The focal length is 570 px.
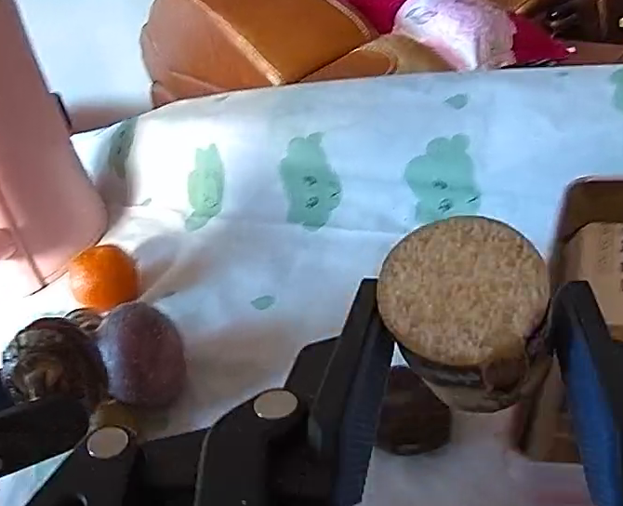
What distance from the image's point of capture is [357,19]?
1.21m

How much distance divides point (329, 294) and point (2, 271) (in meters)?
0.27

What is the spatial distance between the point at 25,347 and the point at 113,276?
6.65 inches

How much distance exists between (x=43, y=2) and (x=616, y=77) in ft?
7.62

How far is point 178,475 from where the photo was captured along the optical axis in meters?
0.08

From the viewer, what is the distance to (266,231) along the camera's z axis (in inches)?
14.82

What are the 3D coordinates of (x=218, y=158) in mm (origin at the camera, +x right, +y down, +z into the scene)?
(-69, -66, 411)

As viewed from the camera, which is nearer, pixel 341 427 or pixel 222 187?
pixel 341 427

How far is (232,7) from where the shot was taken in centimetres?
124.3

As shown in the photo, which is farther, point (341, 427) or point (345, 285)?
point (345, 285)

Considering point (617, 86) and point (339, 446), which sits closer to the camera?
point (339, 446)

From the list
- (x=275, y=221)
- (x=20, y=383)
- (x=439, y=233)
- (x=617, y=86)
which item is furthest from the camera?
(x=275, y=221)

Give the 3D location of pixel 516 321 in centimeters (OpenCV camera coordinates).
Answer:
(3.5, 1.3, 9.6)

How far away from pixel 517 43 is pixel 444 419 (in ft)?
4.43

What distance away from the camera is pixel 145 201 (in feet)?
1.52

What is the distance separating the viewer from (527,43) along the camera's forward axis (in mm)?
1336

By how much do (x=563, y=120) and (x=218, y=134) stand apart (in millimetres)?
246

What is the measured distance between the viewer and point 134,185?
1.560ft

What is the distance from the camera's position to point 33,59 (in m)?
0.39

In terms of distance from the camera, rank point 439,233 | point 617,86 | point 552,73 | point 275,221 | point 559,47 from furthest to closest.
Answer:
point 559,47, point 275,221, point 552,73, point 617,86, point 439,233

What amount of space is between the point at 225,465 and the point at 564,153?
0.25 meters

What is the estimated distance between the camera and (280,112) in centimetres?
38.7

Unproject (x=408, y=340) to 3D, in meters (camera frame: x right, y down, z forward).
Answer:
(0.017, 0.016, 0.102)
